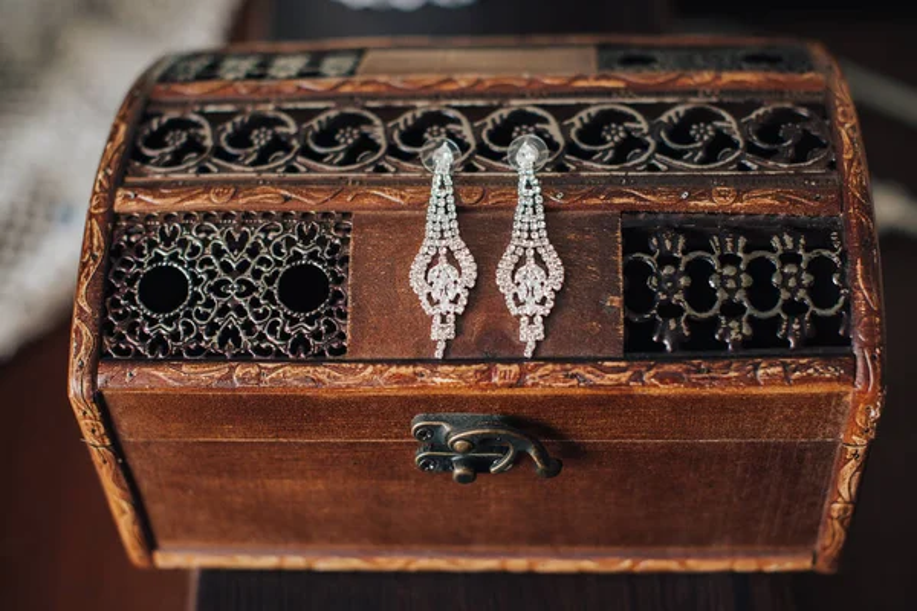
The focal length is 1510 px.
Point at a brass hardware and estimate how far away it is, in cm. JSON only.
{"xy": [474, 446], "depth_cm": 40.1}
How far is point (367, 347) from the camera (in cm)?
39.8
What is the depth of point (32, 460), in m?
0.527
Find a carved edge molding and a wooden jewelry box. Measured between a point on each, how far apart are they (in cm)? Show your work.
Carved edge molding: pixel (473, 375), depth ≈ 39.4 cm
Wooden jewelry box: pixel (340, 344), depth ≈ 40.0 cm
Difference across the image ≈ 3.6 cm
Depth difference = 40.0 - 39.4 = 0.6 cm
Distance = sqrt(difference across the image^2 + depth difference^2) = sqrt(3.6^2 + 0.6^2) = 3.6 cm
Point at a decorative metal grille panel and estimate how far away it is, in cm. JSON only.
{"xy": [483, 136], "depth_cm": 42.2}
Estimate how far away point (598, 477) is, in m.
0.418
